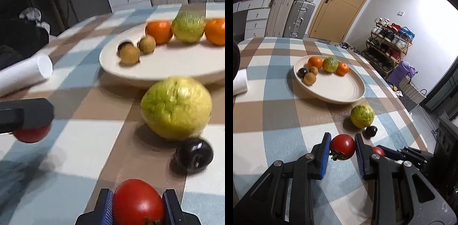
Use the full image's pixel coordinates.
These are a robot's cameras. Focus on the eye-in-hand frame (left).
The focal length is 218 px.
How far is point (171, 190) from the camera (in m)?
0.12
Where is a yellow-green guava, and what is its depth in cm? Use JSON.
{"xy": [176, 107], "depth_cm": 14.8}
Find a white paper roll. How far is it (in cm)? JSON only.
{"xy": [19, 76], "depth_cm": 31.9}
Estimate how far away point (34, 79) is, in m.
0.33
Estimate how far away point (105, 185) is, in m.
0.17
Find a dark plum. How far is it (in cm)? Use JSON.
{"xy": [194, 155], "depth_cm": 14.1}
